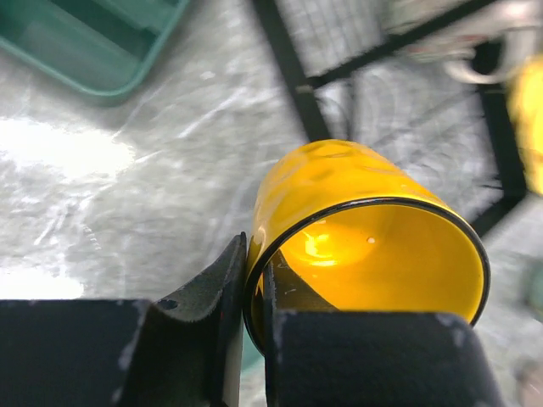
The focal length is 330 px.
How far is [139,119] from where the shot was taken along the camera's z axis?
297 mm

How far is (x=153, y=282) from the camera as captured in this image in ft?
1.01

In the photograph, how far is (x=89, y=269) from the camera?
0.28 m

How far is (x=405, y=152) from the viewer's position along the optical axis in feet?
1.42

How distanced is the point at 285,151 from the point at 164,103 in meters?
0.13

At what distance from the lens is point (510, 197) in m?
0.47

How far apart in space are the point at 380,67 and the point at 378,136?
0.280 ft

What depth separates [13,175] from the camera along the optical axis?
0.26 metres

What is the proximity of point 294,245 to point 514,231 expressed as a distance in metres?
0.54

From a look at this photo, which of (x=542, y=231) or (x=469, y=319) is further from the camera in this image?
(x=542, y=231)

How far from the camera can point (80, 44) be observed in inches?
10.85

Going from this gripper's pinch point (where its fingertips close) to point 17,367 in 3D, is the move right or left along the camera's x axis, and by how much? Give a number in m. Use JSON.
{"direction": "left", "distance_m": 0.017}

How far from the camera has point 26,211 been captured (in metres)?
0.26

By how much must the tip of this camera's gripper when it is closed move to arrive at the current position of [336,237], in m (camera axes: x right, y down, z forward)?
(0.042, 0.000, 0.031)

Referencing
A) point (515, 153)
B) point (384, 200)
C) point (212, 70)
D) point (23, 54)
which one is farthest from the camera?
point (515, 153)

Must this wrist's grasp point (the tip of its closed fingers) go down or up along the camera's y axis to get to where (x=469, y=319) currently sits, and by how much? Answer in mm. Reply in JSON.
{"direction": "down", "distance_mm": 25}

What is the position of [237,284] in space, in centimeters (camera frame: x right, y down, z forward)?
(-0.9, 2.2, 9.2)

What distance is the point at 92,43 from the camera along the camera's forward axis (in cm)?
27.9

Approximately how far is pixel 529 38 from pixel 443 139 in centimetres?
14.8

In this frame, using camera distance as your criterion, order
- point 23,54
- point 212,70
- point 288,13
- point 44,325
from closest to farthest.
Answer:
point 44,325 → point 23,54 → point 212,70 → point 288,13

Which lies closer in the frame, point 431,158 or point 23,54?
point 23,54

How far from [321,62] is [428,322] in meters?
0.38

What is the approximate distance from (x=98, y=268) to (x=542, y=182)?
0.64 meters

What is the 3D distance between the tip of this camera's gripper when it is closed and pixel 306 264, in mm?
40

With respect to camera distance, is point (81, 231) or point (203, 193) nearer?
point (81, 231)

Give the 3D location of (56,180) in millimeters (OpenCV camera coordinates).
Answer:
(-177, -21, 272)

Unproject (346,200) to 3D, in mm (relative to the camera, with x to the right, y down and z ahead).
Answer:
(24, -2, 104)
